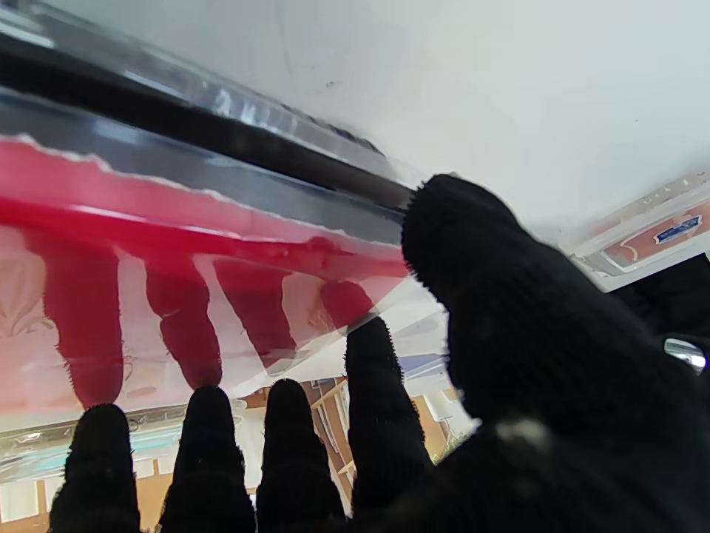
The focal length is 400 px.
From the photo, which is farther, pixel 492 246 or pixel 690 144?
pixel 690 144

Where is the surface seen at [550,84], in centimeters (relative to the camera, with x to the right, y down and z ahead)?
(7.5, -7.0, 16.5)

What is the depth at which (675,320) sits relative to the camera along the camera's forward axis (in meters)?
1.083

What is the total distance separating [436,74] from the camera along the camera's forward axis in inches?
5.48

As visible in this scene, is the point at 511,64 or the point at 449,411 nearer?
the point at 511,64

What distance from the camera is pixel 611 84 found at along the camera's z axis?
179 mm

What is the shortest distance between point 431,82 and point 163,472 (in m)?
0.483

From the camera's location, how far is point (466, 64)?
0.460 feet

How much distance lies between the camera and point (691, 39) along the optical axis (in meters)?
0.170

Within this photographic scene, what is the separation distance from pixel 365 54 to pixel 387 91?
1.9 centimetres

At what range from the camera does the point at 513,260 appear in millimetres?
72

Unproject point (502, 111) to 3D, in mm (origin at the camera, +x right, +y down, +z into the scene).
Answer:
(58, -62, 170)

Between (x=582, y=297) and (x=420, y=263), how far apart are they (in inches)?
1.20

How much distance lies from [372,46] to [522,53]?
0.058 meters

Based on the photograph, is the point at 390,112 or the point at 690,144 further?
the point at 690,144

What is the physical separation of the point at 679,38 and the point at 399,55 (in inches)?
4.71

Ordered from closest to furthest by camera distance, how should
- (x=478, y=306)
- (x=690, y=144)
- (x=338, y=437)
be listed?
(x=478, y=306), (x=690, y=144), (x=338, y=437)

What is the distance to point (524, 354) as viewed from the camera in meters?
0.064

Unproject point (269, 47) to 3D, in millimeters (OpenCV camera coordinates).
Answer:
(-23, -59, 108)

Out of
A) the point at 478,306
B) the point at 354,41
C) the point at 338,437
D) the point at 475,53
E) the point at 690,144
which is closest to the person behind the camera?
the point at 478,306

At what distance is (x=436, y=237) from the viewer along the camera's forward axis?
84 mm

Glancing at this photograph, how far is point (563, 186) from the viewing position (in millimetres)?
256

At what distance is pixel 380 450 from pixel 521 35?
0.448 feet
